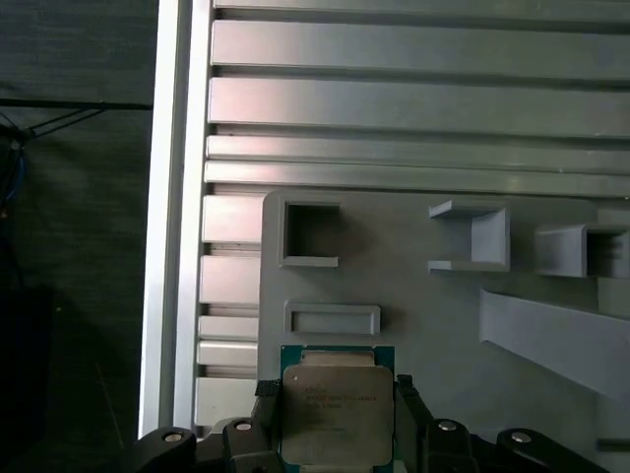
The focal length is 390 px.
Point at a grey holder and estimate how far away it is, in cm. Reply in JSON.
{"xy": [594, 250], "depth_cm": 23.2}
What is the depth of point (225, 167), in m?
0.260
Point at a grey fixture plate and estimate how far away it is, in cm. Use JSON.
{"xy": [471, 381], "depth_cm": 24.7}
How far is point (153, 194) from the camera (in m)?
0.259
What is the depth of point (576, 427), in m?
0.247
